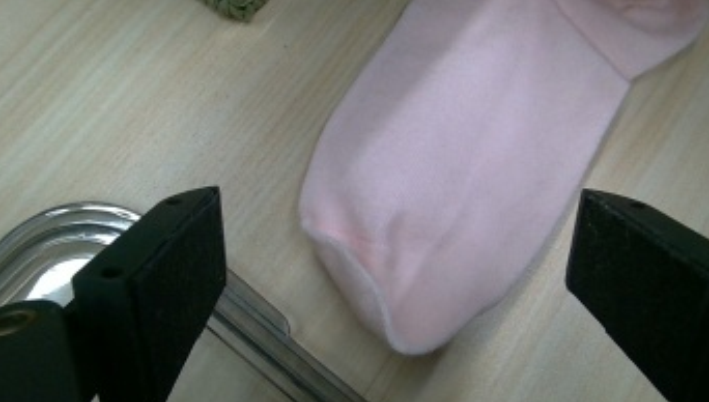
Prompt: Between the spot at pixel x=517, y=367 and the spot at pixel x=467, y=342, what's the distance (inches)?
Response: 0.7 inches

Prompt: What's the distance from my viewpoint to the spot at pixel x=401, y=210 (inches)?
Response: 5.5 inches

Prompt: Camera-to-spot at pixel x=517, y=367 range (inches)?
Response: 5.1 inches

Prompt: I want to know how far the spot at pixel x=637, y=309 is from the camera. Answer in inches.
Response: 3.1 inches

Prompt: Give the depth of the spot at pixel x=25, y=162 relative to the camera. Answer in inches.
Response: 5.4 inches

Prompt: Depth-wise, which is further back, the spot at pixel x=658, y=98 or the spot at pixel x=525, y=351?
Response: the spot at pixel x=658, y=98

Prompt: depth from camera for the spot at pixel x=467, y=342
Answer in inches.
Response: 5.2 inches

